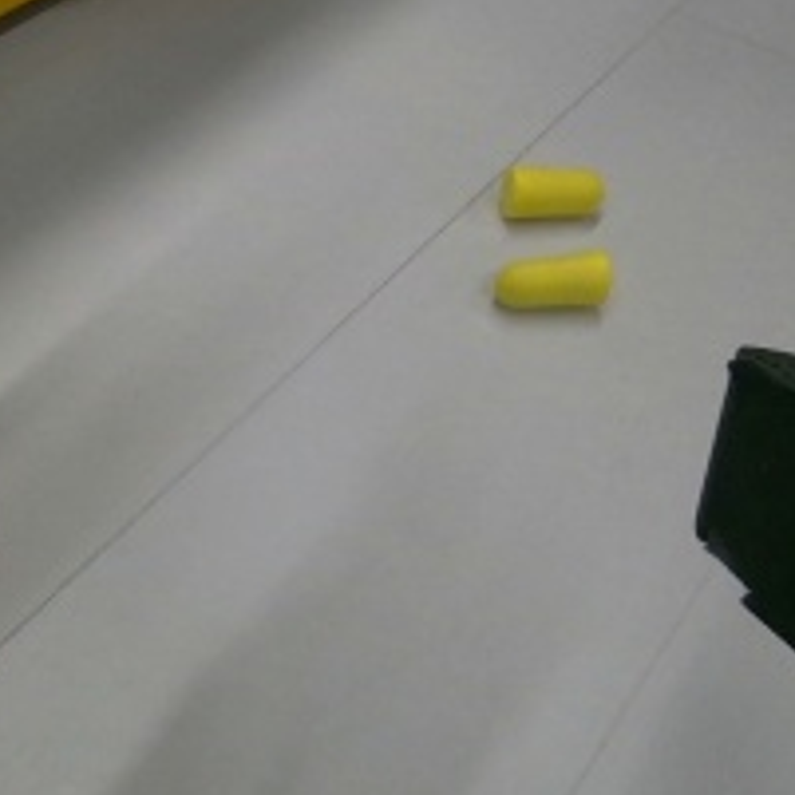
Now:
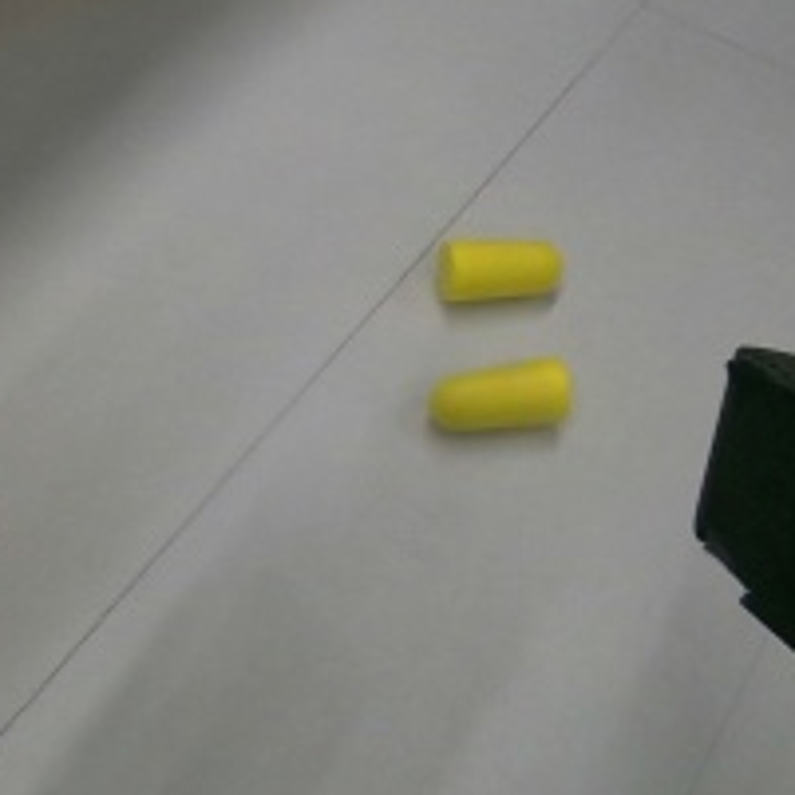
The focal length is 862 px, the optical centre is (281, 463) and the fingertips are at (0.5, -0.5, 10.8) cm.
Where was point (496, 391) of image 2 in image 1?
[551, 272]
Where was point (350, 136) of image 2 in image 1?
[427, 99]
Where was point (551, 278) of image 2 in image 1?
[596, 201]
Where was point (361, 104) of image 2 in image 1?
[436, 77]
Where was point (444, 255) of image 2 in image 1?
[507, 178]
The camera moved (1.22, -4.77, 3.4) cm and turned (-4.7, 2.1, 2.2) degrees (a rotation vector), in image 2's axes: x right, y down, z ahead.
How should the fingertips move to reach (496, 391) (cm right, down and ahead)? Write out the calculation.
Same point in image 1: (551, 272)
Lens distortion: small
Corrected for the turn = (551, 272) rotated by (4.7, -2.1, -2.2) degrees = (513, 189)
Parallax in y = 189 - 391 = -202 px
Pixels from centre = 189 - 463 = -274 px
Depth = (focal length * move down - pixels from centre * move ahead) / parallax = (862 * (-4.77) - (-274) * 3.4) / (-202) = (-4111.74 - (-931.6)) / (-202) = -3180.14 / (-202) = 15.7 cm
Right of the camera = (x - centre x) * depth / focal length = (496 - 281) * 15.7 / 862 = 3.9 cm
Down from the camera = (y - centre y) * depth / focal length = (391 - 463) * 15.7 / 862 = -1.3 cm
From the fingertips = (right, down, depth) - fingertips = (3.9, -1.3, 15.7) - (0.5, -0.5, 10.8) = (3.4, -0.8, 4.9) cm
Between the fingers? no
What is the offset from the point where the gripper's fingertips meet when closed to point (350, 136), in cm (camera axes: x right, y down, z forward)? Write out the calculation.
Same point in image 1: (427, 99)
Lens distortion: small
Corrected for the turn = (427, 99) rotated by (4.7, -2.1, -2.2) degrees = (384, 10)
Parallax in y = 10 - 136 = -126 px
Pixels from centre = 10 - 463 = -453 px
Depth = (focal length * move down - pixels from centre * move ahead) / parallax = (862 * (-4.77) - (-453) * 3.4) / (-126) = (-4111.74 - (-1540.2)) / (-126) = -2571.54 / (-126) = 20.4 cm
Right of the camera = (x - centre x) * depth / focal length = (350 - 281) * 20.4 / 862 = 1.6 cm
Down from the camera = (y - centre y) * depth / focal length = (136 - 463) * 20.4 / 862 = -7.7 cm
From the fingertips = (right, down, depth) - fingertips = (1.6, -7.7, 20.4) - (0.5, -0.5, 10.8) = (1.1, -7.2, 9.6) cm
Between the fingers? no
